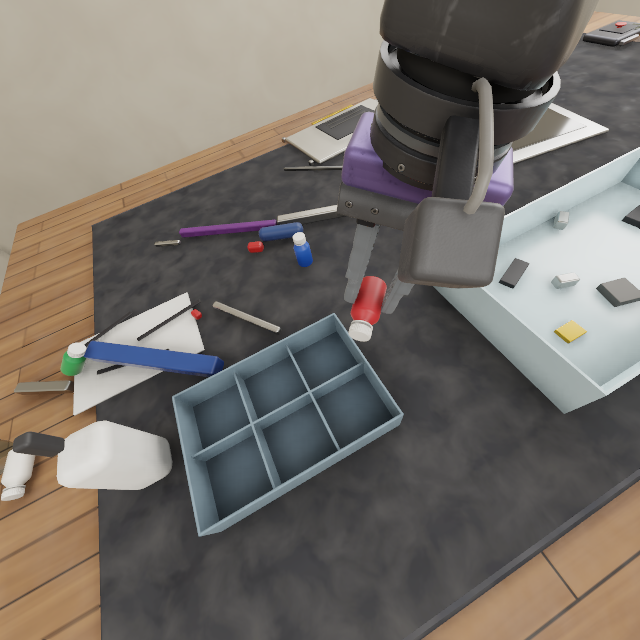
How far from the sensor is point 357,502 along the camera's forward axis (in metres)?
0.310

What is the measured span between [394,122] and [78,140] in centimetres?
218.8

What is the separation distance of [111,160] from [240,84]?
90.4 centimetres

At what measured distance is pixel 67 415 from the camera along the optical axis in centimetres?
43.4

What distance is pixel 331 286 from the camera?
18.90 inches

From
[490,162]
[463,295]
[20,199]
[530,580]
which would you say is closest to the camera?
[490,162]

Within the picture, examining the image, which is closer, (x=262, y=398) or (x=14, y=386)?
(x=262, y=398)

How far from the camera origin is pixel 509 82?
3.34 inches

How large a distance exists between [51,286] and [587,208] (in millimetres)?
1066

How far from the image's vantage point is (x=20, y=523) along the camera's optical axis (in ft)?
1.182

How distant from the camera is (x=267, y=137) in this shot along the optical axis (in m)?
0.836

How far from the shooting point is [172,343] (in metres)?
0.461

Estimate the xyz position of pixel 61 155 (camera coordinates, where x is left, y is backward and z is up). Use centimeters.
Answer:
(144.9, -156.3, 92.2)

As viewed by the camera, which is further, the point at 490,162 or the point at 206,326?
the point at 206,326

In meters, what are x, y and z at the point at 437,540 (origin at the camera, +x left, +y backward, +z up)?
(-0.119, -0.283, -0.224)

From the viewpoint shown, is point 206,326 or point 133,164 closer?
point 206,326

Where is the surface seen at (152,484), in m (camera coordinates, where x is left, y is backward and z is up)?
(0.212, -0.352, -0.208)

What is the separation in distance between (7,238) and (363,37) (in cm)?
257.8

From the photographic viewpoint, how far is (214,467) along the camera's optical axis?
13.71 inches

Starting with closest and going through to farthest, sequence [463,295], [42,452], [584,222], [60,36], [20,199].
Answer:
[42,452] → [463,295] → [584,222] → [60,36] → [20,199]

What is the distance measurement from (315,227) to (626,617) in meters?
0.620

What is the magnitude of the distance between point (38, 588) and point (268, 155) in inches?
35.05

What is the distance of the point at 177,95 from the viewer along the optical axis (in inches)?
63.07
